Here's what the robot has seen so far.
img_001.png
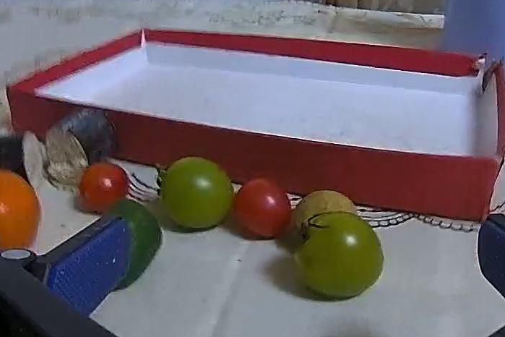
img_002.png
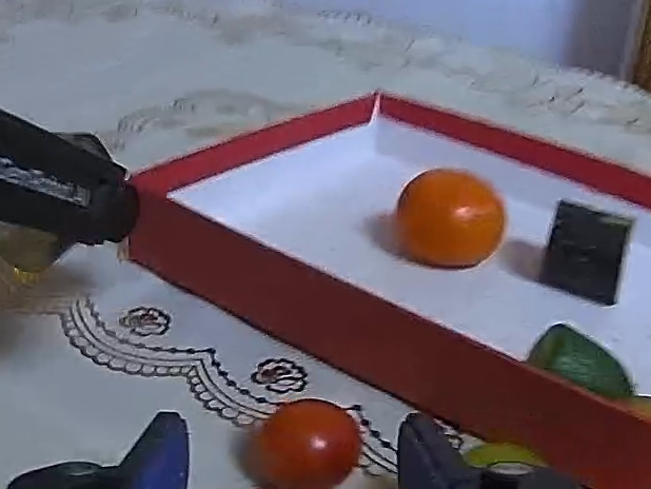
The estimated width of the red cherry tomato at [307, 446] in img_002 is 3 centimetres.
